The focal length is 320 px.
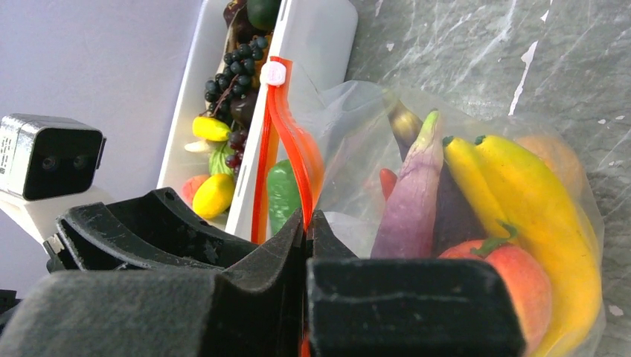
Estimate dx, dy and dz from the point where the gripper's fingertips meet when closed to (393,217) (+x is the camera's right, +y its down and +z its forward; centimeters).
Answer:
(5.5, 0.9, 7.3)

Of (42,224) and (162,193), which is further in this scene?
(162,193)

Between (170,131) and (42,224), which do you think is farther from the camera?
(170,131)

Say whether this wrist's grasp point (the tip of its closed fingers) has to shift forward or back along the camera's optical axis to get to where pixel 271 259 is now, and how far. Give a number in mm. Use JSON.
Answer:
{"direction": "back", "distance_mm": 58}

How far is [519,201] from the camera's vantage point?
205mm

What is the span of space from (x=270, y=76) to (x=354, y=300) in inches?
6.50

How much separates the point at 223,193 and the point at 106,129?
250 millimetres

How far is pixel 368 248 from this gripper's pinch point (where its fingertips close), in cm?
9.7

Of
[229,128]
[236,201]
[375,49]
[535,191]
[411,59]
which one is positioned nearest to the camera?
[535,191]

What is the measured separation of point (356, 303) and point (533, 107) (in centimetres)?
33.7

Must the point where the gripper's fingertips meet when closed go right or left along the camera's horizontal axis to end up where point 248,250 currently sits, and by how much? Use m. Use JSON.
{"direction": "left", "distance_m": 0.040}

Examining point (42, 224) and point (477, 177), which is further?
point (477, 177)

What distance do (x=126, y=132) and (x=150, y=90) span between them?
8.8cm

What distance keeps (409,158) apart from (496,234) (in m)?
0.076

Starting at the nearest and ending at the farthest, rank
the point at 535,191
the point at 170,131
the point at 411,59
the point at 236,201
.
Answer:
the point at 535,191
the point at 236,201
the point at 411,59
the point at 170,131

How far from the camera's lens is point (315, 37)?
0.418 metres

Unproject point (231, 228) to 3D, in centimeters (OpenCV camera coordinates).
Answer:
(-10.2, 5.9, 36.7)

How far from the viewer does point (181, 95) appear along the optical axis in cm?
59.3

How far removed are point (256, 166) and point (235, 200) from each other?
0.048 metres

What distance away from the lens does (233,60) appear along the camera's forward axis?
19.09 inches

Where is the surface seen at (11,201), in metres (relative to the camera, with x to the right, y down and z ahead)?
(-0.163, 0.013, 0.169)

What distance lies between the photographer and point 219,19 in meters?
0.597

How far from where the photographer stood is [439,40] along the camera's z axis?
0.384 metres

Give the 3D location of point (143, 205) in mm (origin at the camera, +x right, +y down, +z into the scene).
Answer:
(-114, 18, 206)

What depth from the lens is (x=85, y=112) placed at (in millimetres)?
534

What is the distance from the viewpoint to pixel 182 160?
605 millimetres

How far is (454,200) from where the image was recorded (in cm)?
22.9
